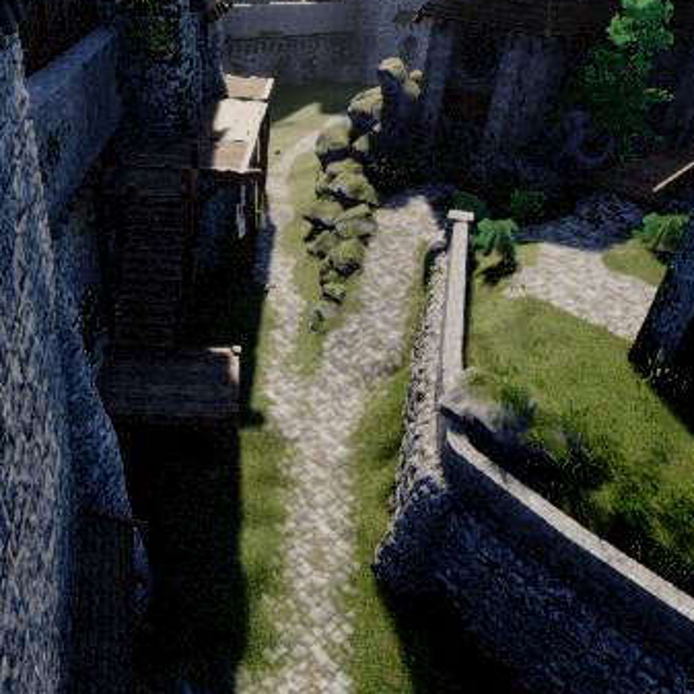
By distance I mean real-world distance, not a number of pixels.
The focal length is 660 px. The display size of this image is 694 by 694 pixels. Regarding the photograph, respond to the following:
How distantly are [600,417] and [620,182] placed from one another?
811 inches

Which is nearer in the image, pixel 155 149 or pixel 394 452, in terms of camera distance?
pixel 394 452

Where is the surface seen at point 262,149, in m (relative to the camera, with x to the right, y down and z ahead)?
(-4.72, -10.49, 36.06)

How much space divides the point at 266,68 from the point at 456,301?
5149 cm

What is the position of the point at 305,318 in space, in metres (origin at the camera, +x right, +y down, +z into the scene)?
(-1.85, -1.12, 27.72)

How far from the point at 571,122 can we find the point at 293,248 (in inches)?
544

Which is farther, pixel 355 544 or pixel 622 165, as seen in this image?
pixel 622 165

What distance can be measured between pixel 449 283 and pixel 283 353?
713cm

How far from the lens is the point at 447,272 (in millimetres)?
24824

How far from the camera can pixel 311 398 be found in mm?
23584

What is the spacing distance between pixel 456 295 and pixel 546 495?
8.67m

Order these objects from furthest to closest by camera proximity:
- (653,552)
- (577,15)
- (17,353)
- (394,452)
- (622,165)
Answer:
1. (622,165)
2. (577,15)
3. (394,452)
4. (653,552)
5. (17,353)

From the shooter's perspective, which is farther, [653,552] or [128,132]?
[128,132]

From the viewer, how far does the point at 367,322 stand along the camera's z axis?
26.8m

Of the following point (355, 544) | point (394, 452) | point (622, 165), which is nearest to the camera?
point (355, 544)

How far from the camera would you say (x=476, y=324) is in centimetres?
2173

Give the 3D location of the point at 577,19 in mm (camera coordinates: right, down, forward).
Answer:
(10106, -14532, 32172)

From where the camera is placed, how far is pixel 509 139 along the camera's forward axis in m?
33.4

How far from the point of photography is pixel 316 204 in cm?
3481

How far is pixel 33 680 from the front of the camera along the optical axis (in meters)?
6.99

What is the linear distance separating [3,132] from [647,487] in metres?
14.0

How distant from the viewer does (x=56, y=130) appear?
1687 centimetres

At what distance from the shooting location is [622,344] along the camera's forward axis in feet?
66.3
